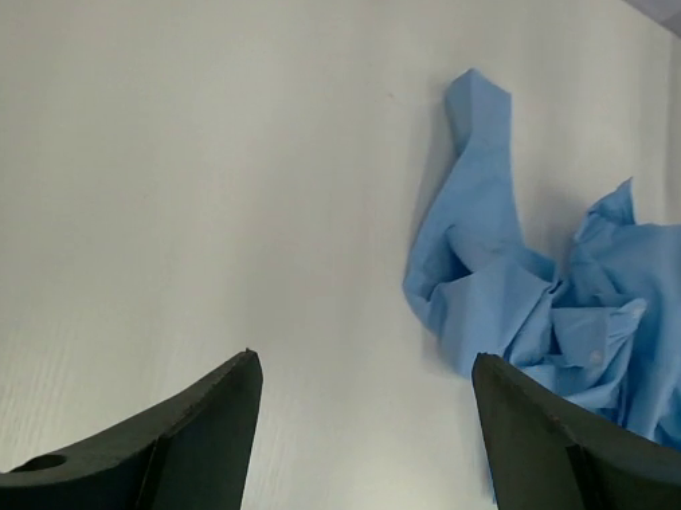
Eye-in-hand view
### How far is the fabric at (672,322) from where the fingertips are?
37.2 centimetres

